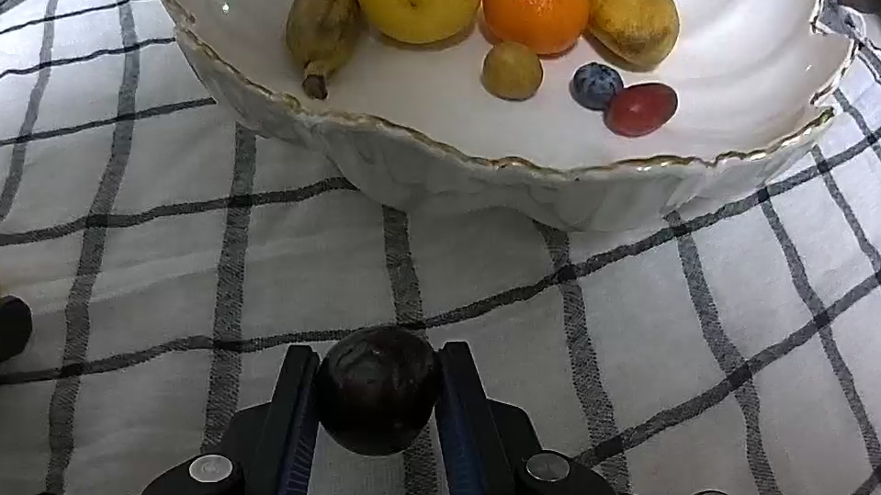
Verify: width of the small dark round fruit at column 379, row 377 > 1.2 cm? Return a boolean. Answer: True
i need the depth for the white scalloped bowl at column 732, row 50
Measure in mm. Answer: 217 mm
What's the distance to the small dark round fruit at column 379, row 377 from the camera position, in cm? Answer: 10.4 cm
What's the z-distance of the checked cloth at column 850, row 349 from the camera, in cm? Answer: 14.7 cm
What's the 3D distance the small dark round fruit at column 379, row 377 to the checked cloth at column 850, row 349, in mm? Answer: 177 mm
